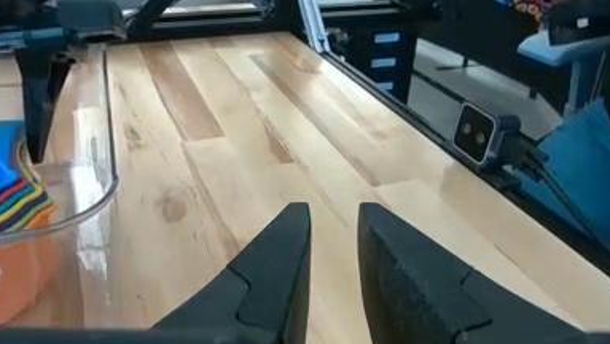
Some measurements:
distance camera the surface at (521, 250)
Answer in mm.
358 mm.
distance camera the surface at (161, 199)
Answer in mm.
389 mm.
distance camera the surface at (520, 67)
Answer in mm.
2683 mm.
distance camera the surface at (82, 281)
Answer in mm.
313 mm.
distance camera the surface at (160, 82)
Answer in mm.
588 mm.
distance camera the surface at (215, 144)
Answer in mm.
467 mm.
